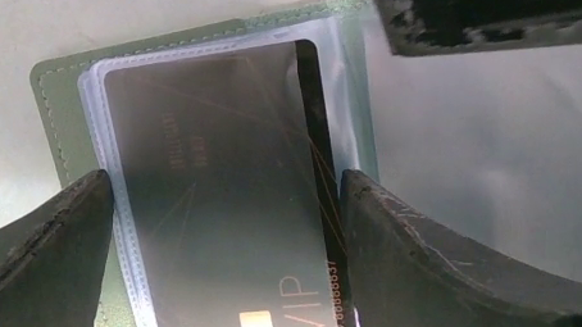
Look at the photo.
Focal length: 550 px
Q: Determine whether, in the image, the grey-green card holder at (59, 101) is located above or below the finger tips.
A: above
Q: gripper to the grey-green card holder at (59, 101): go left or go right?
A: left
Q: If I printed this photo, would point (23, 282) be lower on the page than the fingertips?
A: yes
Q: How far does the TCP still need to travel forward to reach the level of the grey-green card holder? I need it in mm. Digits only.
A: 17
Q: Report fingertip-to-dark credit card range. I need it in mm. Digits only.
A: 14
